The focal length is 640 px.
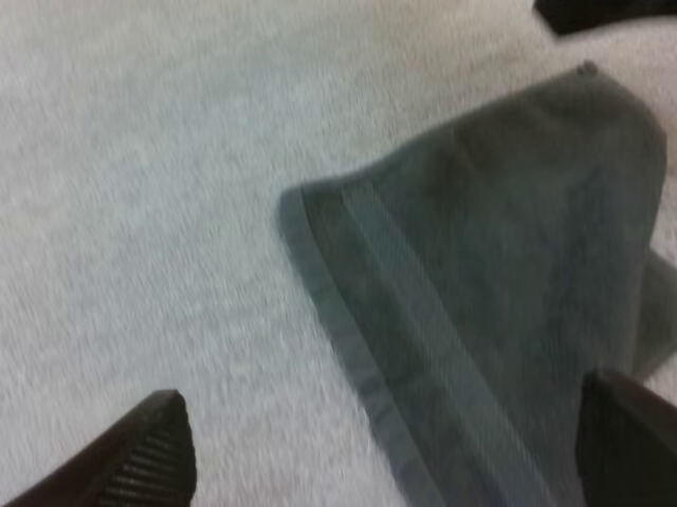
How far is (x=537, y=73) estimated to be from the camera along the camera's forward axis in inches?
18.21

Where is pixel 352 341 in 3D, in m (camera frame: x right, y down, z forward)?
(0.000, 0.046, 0.382)

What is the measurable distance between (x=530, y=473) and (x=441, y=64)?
0.274 m

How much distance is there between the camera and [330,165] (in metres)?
0.414

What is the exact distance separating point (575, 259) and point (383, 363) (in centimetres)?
14.3

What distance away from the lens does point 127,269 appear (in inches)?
14.67

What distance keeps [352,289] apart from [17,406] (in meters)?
0.193

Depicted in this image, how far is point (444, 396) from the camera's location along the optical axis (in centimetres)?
37.7

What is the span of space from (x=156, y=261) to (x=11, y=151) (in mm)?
106

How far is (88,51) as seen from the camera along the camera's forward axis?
0.405m

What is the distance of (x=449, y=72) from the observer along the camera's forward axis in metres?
0.449

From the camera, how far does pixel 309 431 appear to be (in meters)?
0.365

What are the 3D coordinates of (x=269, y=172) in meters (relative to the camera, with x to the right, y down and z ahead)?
(-0.053, -0.058, 0.406)

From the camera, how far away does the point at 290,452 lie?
0.360 metres

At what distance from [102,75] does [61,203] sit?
0.087 m

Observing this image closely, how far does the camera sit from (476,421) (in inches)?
14.78

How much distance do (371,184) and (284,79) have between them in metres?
0.091

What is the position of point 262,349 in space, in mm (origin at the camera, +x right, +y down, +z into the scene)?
(-52, 49, 374)
